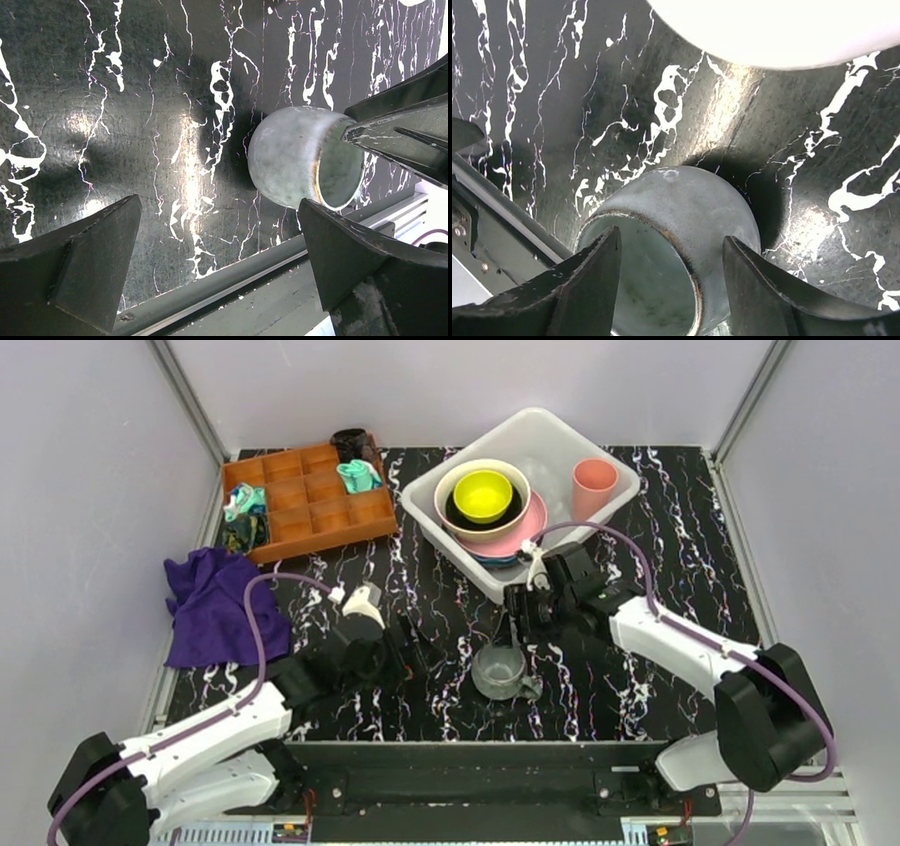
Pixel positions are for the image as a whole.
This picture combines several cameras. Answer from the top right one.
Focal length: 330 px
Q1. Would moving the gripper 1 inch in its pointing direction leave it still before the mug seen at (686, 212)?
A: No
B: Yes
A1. A

